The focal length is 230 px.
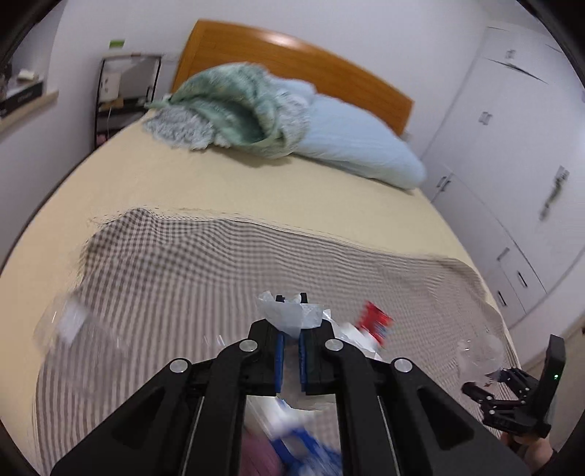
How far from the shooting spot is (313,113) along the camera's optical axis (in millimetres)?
864

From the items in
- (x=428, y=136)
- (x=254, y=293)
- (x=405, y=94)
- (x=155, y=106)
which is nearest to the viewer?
(x=254, y=293)

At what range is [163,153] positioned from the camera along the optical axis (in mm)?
571

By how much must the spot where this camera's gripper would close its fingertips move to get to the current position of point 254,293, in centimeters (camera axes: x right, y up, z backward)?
(-5.9, -4.5, -24.0)

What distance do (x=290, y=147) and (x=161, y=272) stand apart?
61.5 cm

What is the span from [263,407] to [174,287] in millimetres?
221

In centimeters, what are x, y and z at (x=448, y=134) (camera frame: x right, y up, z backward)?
(145.3, 101.7, -149.8)

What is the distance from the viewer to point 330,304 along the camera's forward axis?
16.48 inches

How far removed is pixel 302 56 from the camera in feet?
3.503

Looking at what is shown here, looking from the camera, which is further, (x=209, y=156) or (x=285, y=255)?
(x=209, y=156)

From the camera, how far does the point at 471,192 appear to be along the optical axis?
1301 millimetres

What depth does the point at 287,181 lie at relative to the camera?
71.5 centimetres

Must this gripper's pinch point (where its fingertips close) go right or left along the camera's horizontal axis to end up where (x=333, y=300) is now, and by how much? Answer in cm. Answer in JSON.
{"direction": "right", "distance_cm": 8.6}

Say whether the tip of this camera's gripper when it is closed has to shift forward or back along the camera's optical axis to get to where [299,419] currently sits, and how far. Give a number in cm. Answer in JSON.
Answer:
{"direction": "forward", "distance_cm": 4.6}

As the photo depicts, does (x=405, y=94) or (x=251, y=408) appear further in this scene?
(x=405, y=94)

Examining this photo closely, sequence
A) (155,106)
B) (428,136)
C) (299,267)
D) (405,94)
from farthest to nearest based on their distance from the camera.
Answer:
(428,136)
(405,94)
(155,106)
(299,267)

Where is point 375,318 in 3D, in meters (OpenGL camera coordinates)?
(0.181, -0.151, -0.433)

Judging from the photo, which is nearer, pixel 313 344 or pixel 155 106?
pixel 313 344

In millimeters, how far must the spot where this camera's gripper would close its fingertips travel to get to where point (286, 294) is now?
268

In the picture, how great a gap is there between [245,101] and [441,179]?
5.889 feet

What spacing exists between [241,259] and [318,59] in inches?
57.05

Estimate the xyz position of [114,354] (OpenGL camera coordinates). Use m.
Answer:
(-0.227, -0.141, -0.201)

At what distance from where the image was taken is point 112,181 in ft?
1.363

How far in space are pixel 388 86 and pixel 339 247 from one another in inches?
60.41

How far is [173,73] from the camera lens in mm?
982

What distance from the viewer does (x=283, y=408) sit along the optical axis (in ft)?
0.601

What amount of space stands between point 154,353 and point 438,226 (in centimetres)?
127.5
